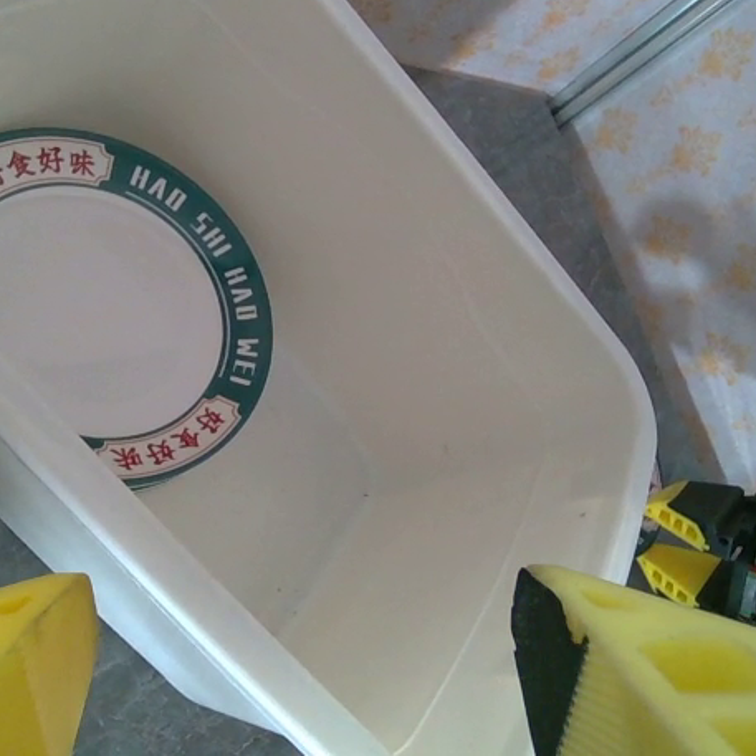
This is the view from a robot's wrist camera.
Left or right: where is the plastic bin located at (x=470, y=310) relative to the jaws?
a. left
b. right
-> b
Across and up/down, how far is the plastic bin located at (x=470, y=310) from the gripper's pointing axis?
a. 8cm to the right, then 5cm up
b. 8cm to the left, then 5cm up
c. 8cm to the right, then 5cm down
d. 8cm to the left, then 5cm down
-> c
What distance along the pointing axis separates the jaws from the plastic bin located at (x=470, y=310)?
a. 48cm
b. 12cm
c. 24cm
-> c
